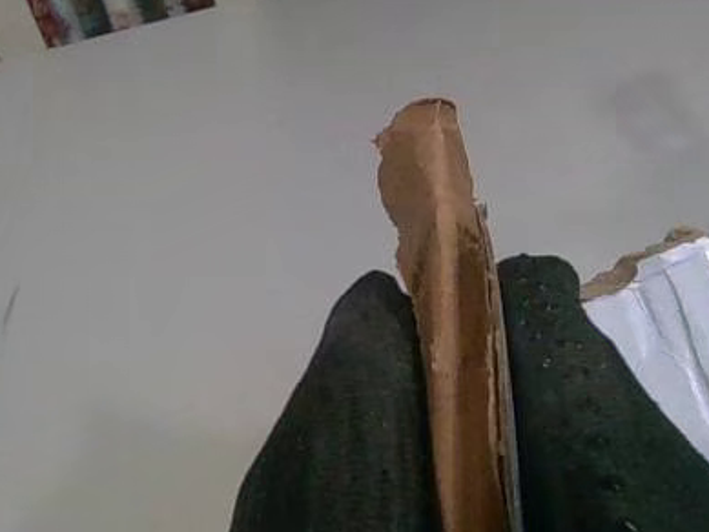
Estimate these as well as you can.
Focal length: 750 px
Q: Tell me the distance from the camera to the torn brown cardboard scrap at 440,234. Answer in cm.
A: 7.8
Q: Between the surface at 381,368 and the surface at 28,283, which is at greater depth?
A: surface at 28,283
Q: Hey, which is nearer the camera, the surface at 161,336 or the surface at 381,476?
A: surface at 381,476
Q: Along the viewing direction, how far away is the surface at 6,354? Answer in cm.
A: 26.3
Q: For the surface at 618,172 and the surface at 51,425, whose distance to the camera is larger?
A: surface at 618,172
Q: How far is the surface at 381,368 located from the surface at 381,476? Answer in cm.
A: 1.3
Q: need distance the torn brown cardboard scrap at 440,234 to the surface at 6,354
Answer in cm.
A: 22.9
